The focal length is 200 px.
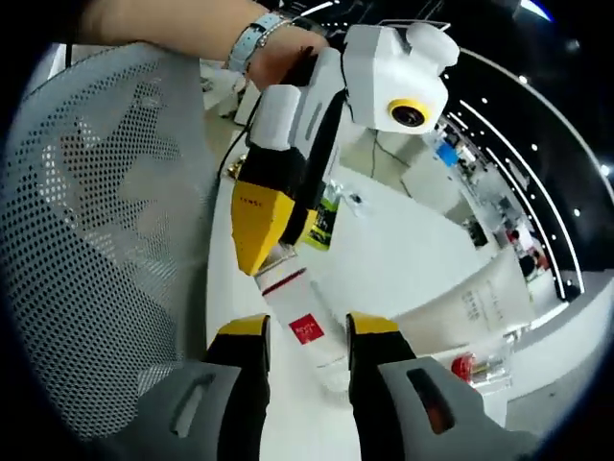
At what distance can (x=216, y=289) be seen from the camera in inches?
6.59

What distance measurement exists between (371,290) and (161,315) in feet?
0.825

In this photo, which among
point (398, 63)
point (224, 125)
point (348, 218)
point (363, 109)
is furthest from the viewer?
point (224, 125)

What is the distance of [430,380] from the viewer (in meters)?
0.043

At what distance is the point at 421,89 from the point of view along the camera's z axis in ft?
0.258

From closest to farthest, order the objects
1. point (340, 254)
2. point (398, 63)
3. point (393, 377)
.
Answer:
1. point (393, 377)
2. point (398, 63)
3. point (340, 254)

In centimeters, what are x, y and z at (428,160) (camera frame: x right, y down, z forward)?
(167.2, -93.1, 238.6)

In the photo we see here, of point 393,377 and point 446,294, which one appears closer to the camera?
point 393,377

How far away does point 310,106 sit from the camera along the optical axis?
0.277 feet

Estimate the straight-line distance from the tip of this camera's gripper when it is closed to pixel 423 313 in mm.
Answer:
84

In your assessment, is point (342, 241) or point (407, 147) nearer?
point (342, 241)

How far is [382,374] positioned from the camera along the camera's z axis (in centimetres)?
5.0

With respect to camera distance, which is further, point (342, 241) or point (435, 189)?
point (435, 189)

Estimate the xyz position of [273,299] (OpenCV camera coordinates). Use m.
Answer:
(-0.019, 0.040, 0.106)

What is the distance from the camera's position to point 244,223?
0.315ft

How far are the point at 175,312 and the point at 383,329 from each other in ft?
0.525

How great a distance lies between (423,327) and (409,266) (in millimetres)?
237

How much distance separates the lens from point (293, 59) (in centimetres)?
10.4

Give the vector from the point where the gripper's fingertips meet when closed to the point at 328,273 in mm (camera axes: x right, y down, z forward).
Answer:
(12, 1, 115)

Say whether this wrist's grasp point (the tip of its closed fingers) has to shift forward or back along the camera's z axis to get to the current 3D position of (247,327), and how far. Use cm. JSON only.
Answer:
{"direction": "back", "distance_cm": 3.9}

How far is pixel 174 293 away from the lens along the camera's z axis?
0.141 meters

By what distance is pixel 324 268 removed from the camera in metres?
0.244

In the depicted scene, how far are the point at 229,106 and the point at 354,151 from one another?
1.630 metres

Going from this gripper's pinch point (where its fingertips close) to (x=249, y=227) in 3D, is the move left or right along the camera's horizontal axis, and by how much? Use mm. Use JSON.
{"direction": "left", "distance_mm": 40}

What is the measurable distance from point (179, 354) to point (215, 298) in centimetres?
6.5

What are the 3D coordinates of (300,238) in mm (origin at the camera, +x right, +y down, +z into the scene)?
(-6, 8, 138)

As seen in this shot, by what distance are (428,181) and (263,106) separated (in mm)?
2880
